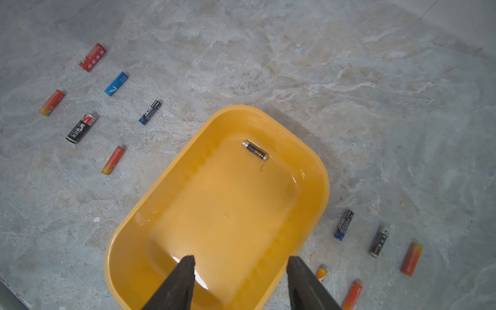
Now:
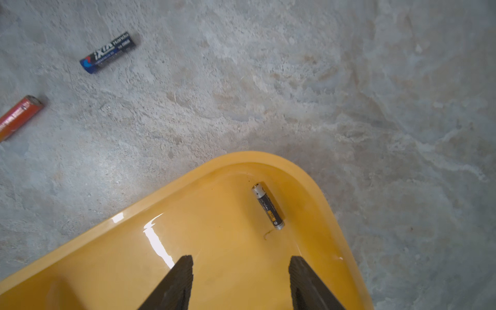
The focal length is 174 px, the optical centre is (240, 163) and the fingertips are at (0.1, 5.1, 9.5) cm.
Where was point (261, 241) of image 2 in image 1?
[260, 173]
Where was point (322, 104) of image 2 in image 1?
[261, 90]
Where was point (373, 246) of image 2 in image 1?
[332, 150]
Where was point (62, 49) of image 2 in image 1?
[128, 120]
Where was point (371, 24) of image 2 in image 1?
[268, 47]
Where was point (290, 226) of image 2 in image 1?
[273, 155]
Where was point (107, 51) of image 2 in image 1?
[150, 110]
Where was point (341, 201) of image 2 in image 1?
[297, 132]
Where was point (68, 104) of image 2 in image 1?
[136, 144]
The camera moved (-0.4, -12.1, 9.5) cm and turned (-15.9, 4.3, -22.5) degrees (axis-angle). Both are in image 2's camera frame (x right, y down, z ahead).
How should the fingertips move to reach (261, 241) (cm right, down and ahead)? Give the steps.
In image 1: (260, 173)
Lens distortion: small
With the camera's turn undone = (260, 173) rotated by (15.9, -4.3, 22.5) degrees = (251, 130)
Shift in y = 130 - 241 = -111 px
Pixels from centre = 130 - 163 = -33 px
Depth = (focal length * move down - pixels from centre * move ahead) / shift = (174 * (-12.1) - (-33) * 9.5) / (-111) = (-2105.4 - (-313.5)) / (-111) = -1791.9 / (-111) = 16.1 cm
Right of the camera: about 2.0 cm
Down from the camera: about 6.8 cm
From the fingertips = (right, down, depth) - fingertips = (2.0, 6.8, 16.1) - (0.1, 5.1, 9.5) = (1.9, 1.7, 6.6) cm
Would closing now pinch that exact spot? no
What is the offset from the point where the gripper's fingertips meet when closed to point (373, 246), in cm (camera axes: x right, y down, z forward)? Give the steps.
In image 1: (332, 150)
Lens distortion: small
With the camera's turn undone = (332, 150) rotated by (15.9, -4.3, 22.5) degrees = (326, 137)
Shift in y = 137 - 246 = -109 px
Pixels from centre = 137 - 163 = -26 px
Depth = (focal length * move down - pixels from centre * move ahead) / shift = (174 * (-12.1) - (-26) * 9.5) / (-109) = (-2105.4 - (-247)) / (-109) = -1858.4 / (-109) = 17.0 cm
Right of the camera: about 13.1 cm
Down from the camera: about 7.6 cm
From the fingertips = (right, down, depth) - fingertips = (13.1, 7.6, 17.0) - (0.1, 5.1, 9.5) = (13.0, 2.5, 7.5) cm
Would closing now pinch that exact spot? no
